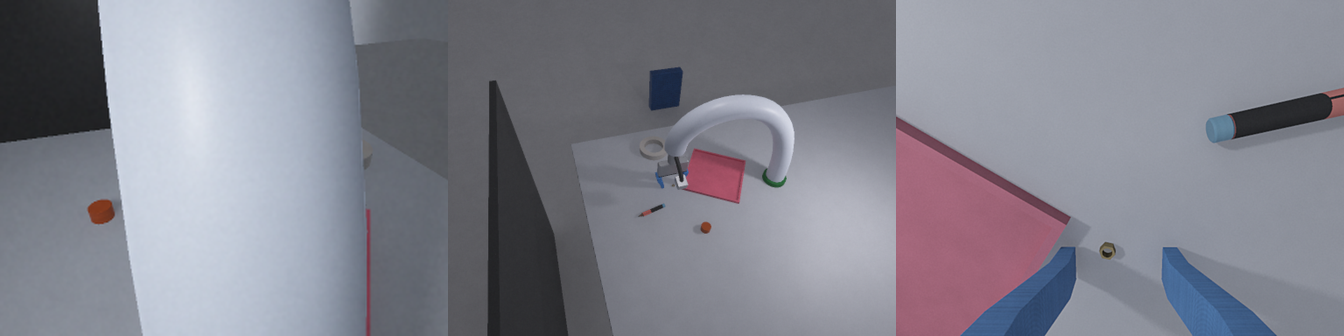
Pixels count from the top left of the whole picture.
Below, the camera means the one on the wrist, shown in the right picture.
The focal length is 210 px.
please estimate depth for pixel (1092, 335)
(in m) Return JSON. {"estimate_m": 0.162}
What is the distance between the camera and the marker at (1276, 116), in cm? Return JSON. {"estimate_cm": 10.3}
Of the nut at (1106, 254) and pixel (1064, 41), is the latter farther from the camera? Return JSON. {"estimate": false}
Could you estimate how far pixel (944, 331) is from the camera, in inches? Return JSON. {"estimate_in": 6.4}
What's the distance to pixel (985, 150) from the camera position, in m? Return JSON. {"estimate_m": 0.127}
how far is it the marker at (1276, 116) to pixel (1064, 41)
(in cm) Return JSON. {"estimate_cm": 11.6}
